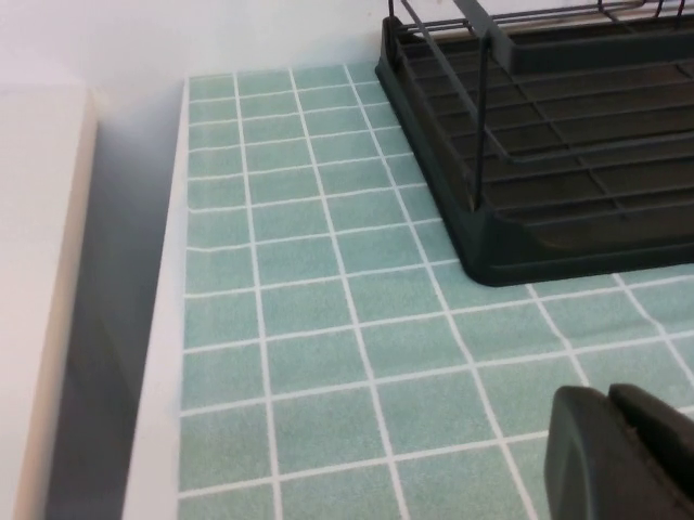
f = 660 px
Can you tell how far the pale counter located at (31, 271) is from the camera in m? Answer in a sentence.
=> That's 0.397 m.
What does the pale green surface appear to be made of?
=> Ceramic tile
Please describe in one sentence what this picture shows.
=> The picture shows a pale green tiled surface with white grout lines, on which a black rack with a tray-like base stands, while part of a dark gripper is visible at the lower right.
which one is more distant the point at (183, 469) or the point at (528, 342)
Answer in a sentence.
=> The point at (528, 342) is farther.
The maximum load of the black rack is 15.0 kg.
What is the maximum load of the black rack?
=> 15.0 kg
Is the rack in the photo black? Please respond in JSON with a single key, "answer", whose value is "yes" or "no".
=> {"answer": "yes"}
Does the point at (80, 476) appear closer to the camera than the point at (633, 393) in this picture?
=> nope
